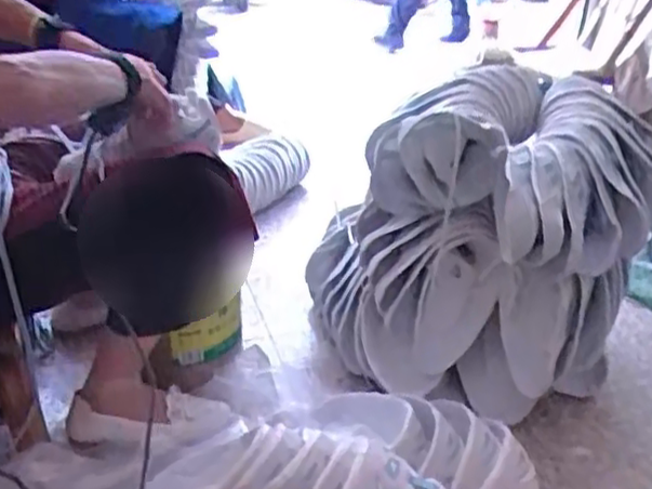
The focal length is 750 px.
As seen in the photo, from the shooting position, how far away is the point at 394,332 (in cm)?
122.3

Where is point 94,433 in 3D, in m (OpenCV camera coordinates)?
(-0.331, 0.270, 1.073)

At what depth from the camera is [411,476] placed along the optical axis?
2.909ft

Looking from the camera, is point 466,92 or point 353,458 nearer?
point 353,458

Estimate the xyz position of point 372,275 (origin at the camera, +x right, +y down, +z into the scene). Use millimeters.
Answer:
(79, 52, 1267)

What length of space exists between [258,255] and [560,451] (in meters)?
0.89

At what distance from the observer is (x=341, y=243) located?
1419mm

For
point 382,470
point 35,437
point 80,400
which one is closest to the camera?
point 382,470

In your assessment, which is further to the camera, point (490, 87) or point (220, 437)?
point (490, 87)

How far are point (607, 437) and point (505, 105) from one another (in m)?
0.59

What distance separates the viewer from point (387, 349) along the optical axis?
124.7 centimetres

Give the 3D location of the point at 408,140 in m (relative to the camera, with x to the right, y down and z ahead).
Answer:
(0.120, -0.152, 1.086)

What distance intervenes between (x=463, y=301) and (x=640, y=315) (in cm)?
57.2

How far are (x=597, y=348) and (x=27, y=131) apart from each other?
3.031 ft

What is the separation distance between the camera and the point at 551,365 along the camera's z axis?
46.11 inches

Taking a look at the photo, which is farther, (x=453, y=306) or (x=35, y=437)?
(x=453, y=306)

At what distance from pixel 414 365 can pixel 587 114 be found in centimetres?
49.8

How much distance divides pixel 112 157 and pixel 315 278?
1.642ft

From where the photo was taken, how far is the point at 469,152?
1.19 meters

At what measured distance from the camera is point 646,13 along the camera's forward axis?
2.54 metres

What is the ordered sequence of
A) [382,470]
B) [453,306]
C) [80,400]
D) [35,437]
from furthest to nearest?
[453,306] > [80,400] > [35,437] > [382,470]

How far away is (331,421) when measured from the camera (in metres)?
1.17

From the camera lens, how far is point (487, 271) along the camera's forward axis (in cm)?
124.0
